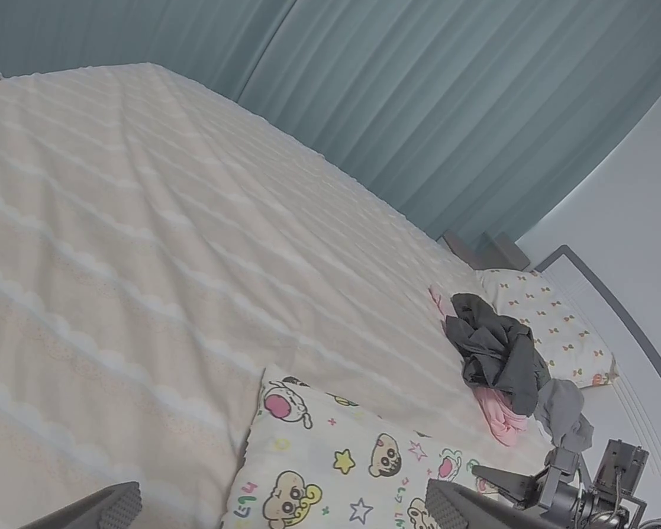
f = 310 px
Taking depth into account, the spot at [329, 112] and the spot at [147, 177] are 1180 mm apart.
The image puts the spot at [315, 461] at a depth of 211 mm.
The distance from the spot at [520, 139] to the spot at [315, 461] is 1828 mm.
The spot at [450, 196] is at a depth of 1642 mm.
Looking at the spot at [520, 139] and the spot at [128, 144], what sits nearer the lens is the spot at [128, 144].
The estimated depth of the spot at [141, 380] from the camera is 204 mm.
